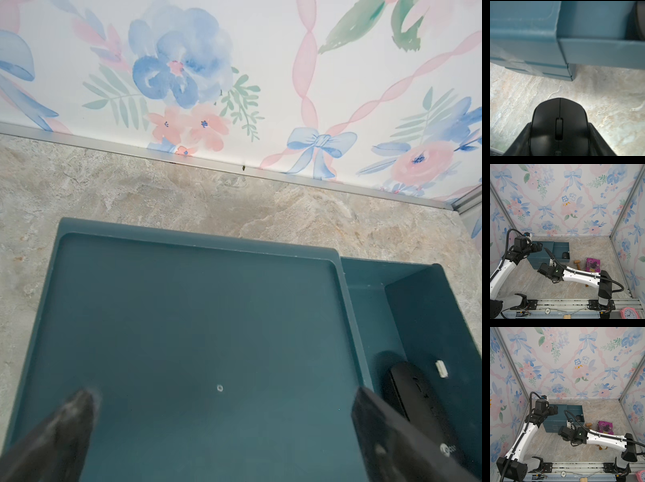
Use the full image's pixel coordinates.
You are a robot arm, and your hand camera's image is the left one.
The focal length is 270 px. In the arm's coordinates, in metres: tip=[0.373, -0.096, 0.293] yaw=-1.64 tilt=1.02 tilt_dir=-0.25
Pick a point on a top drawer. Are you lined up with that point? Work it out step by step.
Top drawer: pixel (436, 325)
Going straight down, the gripper lands at: (194, 402)
Gap right in the picture ~ 0.247 m
Gap up in the picture ~ 0.065 m
Picture right, in the arm's axes = (cos(yaw), sin(yaw)) = (cos(-1.64), sin(-1.64)) = (-0.069, -0.998)
Picture up, in the arm's axes = (-sin(yaw), cos(yaw)) = (0.998, -0.069)
Move = gap right * picture right + gap up * picture up = 0.247 * (-0.069, -0.998) + 0.065 * (0.998, -0.069) = (0.048, -0.251) m
Goal = tip + move = (0.373, -0.096) + (0.048, -0.251) = (0.421, -0.347) m
Length of the move = sqrt(0.048**2 + (-0.251)**2) = 0.256 m
Lined up (within 0.02 m)? 0.256 >= 0.02, so no
